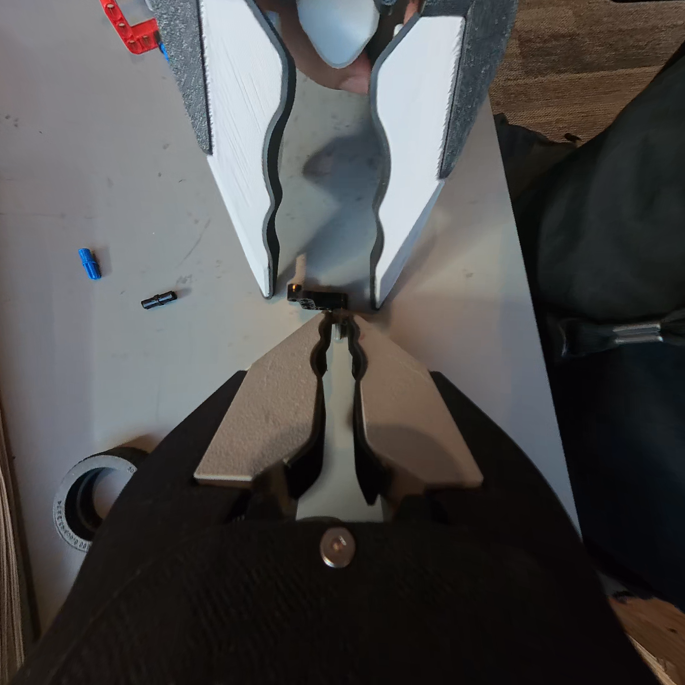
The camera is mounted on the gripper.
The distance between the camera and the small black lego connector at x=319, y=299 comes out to 5.8 inches.
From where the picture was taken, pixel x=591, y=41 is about 38.4 inches away.
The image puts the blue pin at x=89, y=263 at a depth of 5.9 inches.
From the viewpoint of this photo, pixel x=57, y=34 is 6.7 inches away.
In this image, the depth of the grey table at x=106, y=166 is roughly 6.4 inches.
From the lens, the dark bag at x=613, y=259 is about 5.5 inches away.
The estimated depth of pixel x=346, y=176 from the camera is 6.5 inches.
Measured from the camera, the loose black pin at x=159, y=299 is 5.9 inches away.
